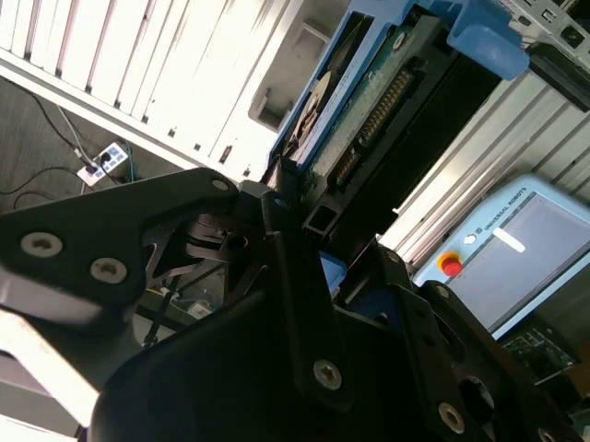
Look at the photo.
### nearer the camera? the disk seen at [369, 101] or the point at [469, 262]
Should be the disk seen at [369, 101].

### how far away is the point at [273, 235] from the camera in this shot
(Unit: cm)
It's about 9.8 cm away.

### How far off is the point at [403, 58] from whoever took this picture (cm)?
It's 9.9 cm away.

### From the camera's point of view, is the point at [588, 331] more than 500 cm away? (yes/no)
no

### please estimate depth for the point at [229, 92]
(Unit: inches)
It's roughly 19.3 in from the lens.

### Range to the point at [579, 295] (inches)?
68.7 in, roughly.

